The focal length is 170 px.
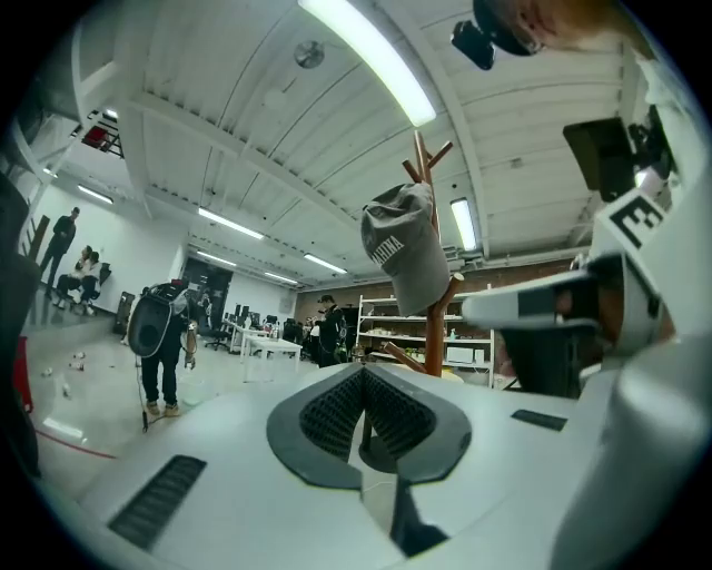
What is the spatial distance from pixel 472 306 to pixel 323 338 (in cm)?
252.4

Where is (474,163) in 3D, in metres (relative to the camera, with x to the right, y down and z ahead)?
(1.109, -1.146, 1.203)

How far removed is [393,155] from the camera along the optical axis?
4.889 ft

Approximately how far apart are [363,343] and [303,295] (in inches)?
95.39

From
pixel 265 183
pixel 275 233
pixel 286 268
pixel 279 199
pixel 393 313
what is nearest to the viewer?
pixel 265 183

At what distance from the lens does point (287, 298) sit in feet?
16.721

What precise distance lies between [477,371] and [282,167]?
14.374ft

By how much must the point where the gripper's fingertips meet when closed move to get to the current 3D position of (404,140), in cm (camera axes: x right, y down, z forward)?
(44.3, -143.7, 119.9)

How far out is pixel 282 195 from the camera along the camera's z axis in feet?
7.205

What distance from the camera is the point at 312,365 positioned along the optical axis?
3.814 m

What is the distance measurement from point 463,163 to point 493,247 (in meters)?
2.136

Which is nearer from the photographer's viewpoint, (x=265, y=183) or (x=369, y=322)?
(x=265, y=183)

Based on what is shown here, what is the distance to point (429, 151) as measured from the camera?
1.372 metres

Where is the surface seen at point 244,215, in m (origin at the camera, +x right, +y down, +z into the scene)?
(-2.130, -1.277, 2.677)

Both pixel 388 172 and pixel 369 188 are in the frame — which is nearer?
pixel 388 172

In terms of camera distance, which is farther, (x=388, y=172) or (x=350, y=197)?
(x=350, y=197)

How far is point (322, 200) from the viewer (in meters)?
2.152

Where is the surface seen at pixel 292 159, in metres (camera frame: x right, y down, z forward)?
(-0.764, -1.439, 1.621)

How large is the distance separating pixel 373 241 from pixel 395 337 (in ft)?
11.569

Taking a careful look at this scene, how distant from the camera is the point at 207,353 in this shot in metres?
2.649

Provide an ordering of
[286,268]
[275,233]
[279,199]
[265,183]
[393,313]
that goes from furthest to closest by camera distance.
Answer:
[286,268]
[393,313]
[275,233]
[279,199]
[265,183]

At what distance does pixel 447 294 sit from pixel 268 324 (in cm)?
498.1

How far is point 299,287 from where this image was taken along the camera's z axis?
5177mm

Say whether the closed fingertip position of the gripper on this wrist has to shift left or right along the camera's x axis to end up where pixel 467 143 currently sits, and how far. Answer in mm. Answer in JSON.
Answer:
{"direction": "right", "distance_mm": 935}

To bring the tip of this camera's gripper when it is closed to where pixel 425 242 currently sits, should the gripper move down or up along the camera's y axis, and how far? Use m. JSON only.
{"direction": "up", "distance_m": 0.114}

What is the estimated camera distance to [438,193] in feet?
6.153

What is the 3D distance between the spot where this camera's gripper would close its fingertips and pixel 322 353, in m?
2.562
